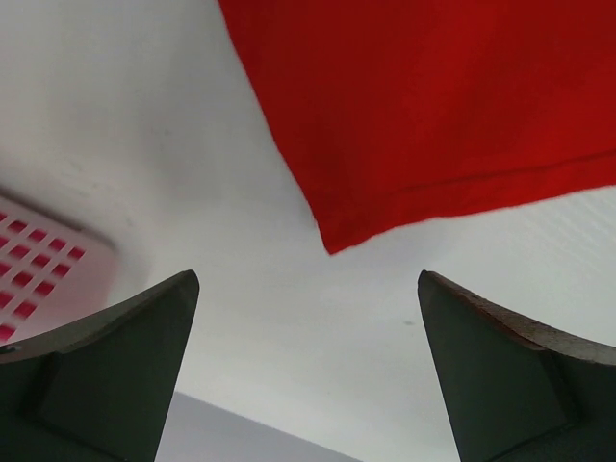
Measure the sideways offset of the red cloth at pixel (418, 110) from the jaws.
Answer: right 40 mm
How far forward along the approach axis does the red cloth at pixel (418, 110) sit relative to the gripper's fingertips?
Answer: 39 mm
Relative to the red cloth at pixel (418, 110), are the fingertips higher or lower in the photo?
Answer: lower
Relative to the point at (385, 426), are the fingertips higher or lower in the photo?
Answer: higher
